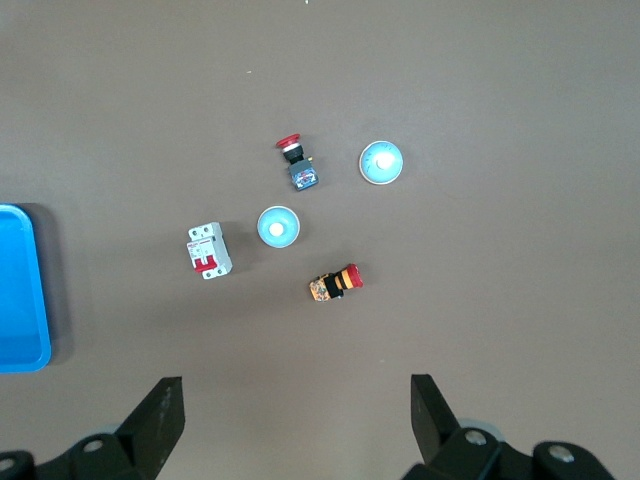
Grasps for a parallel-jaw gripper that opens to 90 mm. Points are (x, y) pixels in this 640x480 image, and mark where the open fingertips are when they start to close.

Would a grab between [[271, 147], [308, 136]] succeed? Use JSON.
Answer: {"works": true}

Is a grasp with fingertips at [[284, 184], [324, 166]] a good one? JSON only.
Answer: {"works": true}

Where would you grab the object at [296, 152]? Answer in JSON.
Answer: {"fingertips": [[282, 169], [317, 155]]}

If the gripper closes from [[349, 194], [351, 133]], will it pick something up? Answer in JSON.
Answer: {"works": false, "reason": "misses"}

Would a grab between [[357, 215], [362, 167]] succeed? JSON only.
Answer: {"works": false, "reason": "finger_hits_object"}

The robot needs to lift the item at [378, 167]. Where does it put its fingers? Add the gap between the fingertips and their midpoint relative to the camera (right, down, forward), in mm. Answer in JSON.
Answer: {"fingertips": [[373, 136], [386, 189]], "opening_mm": 80, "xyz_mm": [86, -116, 573]}

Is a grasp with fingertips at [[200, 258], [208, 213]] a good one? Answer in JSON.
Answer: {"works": false, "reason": "finger_hits_object"}

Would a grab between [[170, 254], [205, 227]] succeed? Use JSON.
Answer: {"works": false, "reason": "slips"}

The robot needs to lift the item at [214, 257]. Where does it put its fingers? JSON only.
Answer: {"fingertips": [[184, 245], [235, 258]]}

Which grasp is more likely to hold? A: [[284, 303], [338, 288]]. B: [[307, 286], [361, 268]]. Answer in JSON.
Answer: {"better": "B", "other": "finger_hits_object"}

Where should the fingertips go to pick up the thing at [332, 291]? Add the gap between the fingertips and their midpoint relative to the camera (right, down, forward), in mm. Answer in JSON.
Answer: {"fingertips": [[330, 306], [337, 257]], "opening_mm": 79, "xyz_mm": [18, 64, 604]}

